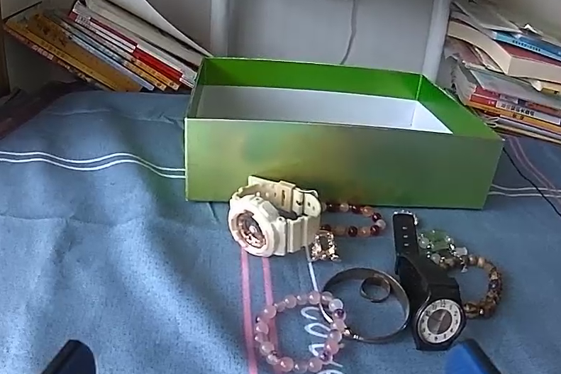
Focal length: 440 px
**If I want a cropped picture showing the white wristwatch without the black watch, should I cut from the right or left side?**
right

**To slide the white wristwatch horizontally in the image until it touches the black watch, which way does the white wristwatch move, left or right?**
right

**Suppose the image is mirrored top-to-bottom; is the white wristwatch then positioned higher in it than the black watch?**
no

